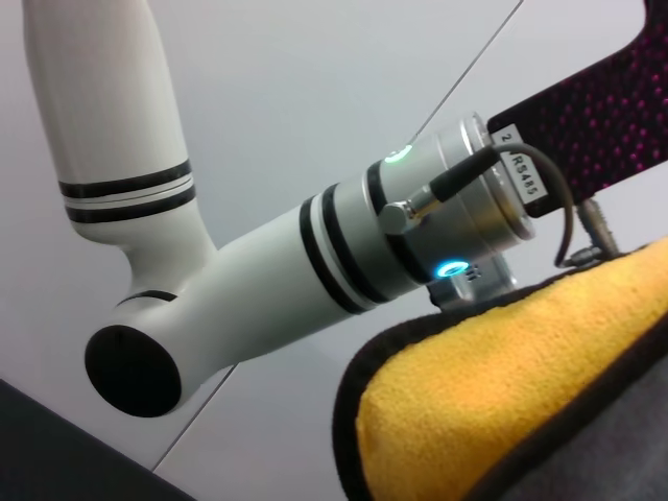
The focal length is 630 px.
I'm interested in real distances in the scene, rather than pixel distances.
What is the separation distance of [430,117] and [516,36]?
0.115 metres

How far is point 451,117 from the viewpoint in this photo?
620 millimetres

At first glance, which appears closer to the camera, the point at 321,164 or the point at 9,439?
the point at 9,439

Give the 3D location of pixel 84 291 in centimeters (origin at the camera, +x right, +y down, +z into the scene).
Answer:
(-23.1, 3.6, 57.2)

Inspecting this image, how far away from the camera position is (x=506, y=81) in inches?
24.61

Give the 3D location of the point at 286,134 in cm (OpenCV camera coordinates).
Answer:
(-5.1, -11.1, 59.1)

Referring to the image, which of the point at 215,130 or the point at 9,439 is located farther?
the point at 215,130

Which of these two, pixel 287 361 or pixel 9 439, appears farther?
pixel 287 361

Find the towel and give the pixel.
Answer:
(491, 397)

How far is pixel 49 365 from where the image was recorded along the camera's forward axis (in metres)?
0.575

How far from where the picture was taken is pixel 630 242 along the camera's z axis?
2.225ft

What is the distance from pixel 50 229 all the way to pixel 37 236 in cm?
1.3

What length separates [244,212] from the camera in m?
0.594

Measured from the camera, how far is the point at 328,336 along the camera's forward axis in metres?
0.628

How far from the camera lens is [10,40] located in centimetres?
53.4

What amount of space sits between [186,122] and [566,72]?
0.373 meters

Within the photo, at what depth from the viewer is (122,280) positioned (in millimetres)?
579

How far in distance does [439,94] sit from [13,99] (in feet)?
1.251
